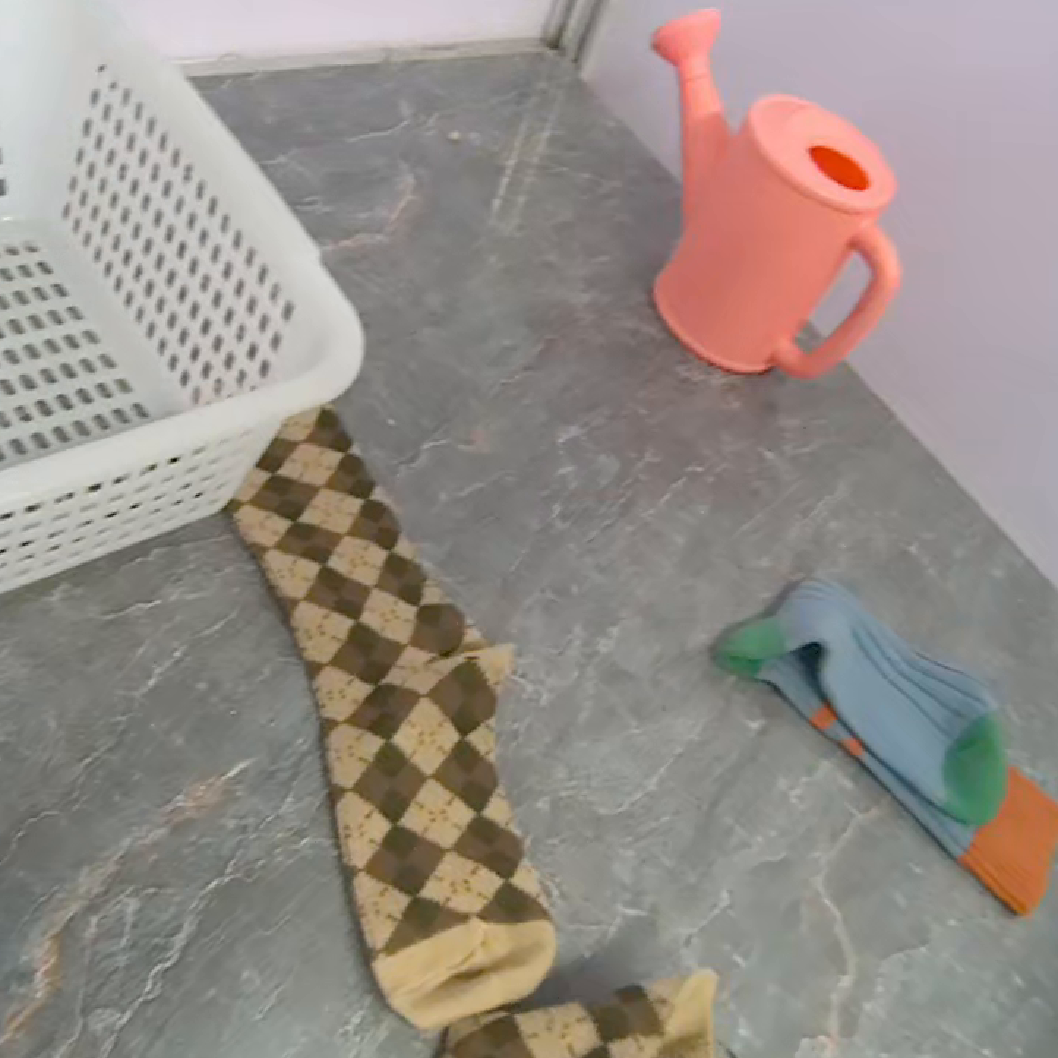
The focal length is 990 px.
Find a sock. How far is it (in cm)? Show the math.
Pixel: (406, 670)
Opposite edges: (325, 735), (504, 680)
Apparent size = sqrt((504 - 325)^2 + (735 - 680)^2) = 187 px
Actual size: about 7.7 cm
Depth = focal length * actual size / apparent size = 990 * 7.7 / 187 = 40.8 cm
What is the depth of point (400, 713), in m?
0.406
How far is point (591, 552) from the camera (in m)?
0.509
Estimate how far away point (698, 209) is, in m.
0.595
